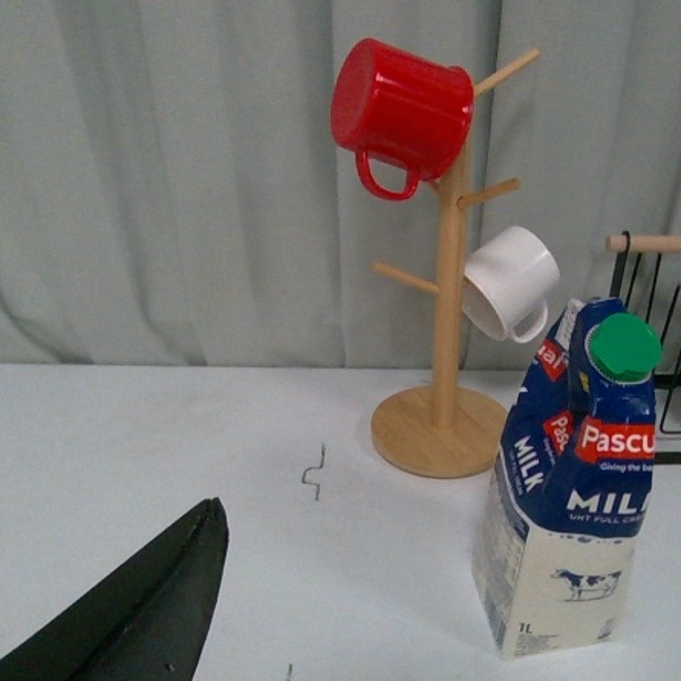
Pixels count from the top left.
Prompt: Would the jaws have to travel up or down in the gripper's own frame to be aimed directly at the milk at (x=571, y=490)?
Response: down

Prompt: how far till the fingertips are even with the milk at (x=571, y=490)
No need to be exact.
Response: 14 cm

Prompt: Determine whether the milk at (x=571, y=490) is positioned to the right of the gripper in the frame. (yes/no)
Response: yes

